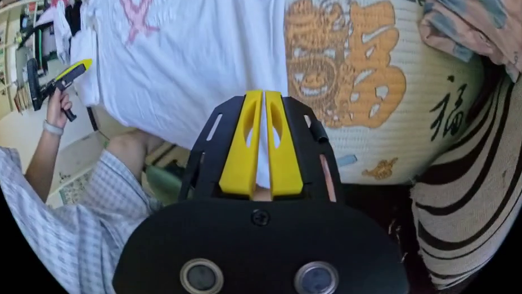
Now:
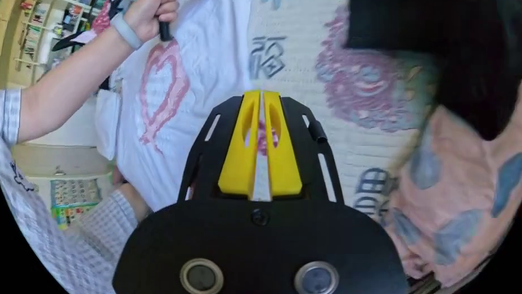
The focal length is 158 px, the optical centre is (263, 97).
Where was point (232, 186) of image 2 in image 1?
on the gripper
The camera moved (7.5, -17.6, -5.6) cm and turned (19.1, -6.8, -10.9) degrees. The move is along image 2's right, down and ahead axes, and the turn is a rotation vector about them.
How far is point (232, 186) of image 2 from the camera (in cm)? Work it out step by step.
Match in image 1: it moves with the camera, so can't triangulate
Depth by eye ≈ 5.9 cm
